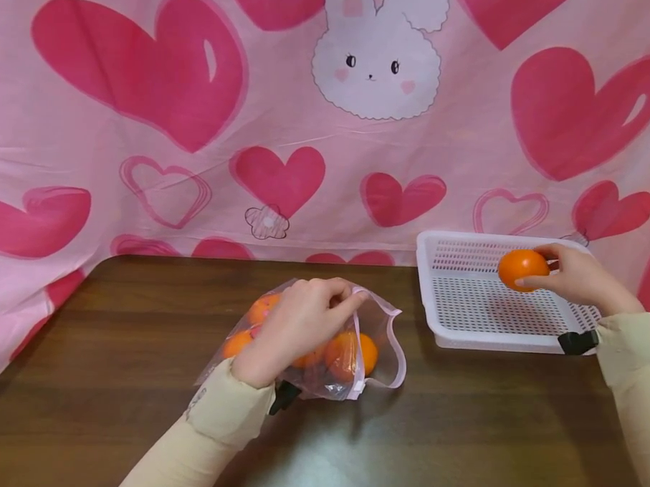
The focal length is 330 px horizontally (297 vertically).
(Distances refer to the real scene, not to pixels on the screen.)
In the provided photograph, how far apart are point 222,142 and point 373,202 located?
262 mm

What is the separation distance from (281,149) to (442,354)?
47.0cm

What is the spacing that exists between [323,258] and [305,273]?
0.208 feet

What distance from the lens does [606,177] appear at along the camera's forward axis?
0.530 meters

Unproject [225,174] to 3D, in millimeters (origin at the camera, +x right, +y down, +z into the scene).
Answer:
(-163, -128, 590)

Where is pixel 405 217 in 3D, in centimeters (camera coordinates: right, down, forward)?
(15.2, -5.6, 61.4)

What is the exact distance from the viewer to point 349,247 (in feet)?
2.221

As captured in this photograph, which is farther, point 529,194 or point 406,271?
point 406,271

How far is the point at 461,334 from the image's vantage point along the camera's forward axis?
0.462 meters

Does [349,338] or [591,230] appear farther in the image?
[591,230]

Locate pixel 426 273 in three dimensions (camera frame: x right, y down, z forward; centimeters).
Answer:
(17.4, 5.7, 55.3)

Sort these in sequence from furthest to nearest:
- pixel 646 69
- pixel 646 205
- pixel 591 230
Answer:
pixel 591 230 > pixel 646 205 > pixel 646 69

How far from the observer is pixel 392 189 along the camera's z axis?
0.569 m

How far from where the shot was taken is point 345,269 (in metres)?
0.744

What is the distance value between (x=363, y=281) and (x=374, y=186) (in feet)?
0.776

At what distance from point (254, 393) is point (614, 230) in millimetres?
701

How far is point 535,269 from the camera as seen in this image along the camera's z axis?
472 millimetres

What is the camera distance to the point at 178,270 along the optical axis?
2.310 feet

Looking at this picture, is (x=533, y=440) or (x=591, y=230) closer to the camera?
(x=533, y=440)

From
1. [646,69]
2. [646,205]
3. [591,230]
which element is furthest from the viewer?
[591,230]

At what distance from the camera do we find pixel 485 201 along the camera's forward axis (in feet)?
1.914

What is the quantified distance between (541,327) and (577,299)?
0.757ft

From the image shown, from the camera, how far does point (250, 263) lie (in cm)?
74.9
